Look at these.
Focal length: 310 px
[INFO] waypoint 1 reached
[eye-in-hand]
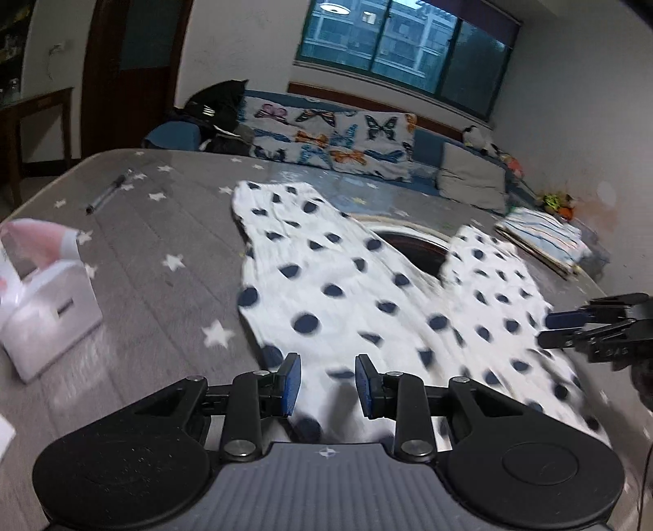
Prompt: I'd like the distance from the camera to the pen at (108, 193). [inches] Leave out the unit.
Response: 13.1

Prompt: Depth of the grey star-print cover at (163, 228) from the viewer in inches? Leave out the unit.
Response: 11.8

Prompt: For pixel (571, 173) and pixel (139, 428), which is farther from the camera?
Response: pixel (571, 173)

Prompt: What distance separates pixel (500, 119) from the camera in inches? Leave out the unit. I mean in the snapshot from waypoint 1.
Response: 96.7

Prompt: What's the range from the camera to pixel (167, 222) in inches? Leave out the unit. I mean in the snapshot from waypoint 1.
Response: 12.2

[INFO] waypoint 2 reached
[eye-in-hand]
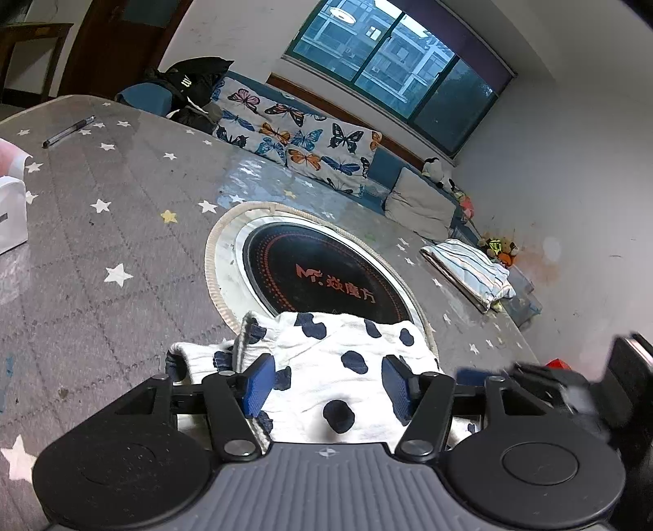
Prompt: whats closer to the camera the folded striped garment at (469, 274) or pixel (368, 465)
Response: pixel (368, 465)

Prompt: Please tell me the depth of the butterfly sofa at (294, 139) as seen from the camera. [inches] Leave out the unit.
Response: 69.2

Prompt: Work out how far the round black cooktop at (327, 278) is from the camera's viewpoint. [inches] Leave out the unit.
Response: 14.7

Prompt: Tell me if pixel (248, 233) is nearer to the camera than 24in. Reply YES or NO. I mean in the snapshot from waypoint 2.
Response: YES.

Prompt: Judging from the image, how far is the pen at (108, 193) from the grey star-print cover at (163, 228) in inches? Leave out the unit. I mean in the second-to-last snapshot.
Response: 5.8

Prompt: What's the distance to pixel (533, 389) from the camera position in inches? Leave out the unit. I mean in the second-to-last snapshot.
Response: 8.9

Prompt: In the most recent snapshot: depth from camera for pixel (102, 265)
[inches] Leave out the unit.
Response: 7.5

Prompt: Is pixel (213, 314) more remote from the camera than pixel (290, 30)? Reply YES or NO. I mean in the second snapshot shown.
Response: NO.

